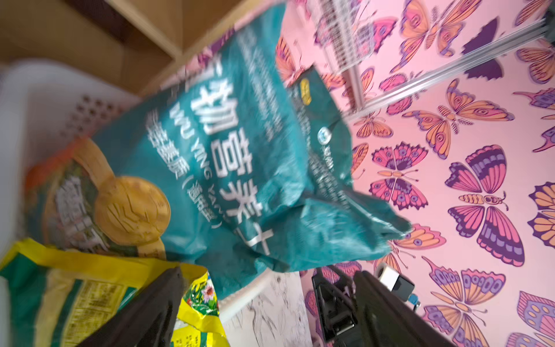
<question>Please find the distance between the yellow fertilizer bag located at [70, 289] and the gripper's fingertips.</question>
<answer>13.1cm.</answer>
